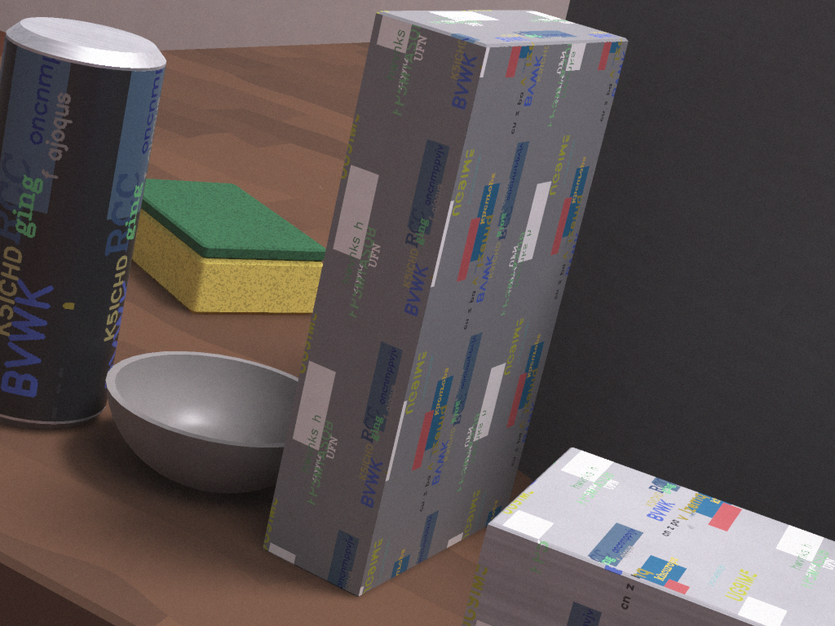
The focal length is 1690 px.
### So how much further back is the sponge at 225,250 than the box at 439,285, then? A rough figure will do.
23 centimeters

### Determine whether the can at 68,209 is located at a distance greater than 40 centimeters from the camera. Return a boolean.
true

### Say which is more distant from the camera: the bowl at 206,411 or the spot at pixel 434,403.
the bowl at 206,411

### So how far is the spot at pixel 647,214 from the box at 439,285? A rough figure will do.
12 centimeters

### What's the distance from my viewpoint to the spot at pixel 784,413? A rough figure will do.
54 centimeters

### Estimate the distance between the camera and the spot at pixel 426,420. A rough figure will do.
51 centimeters

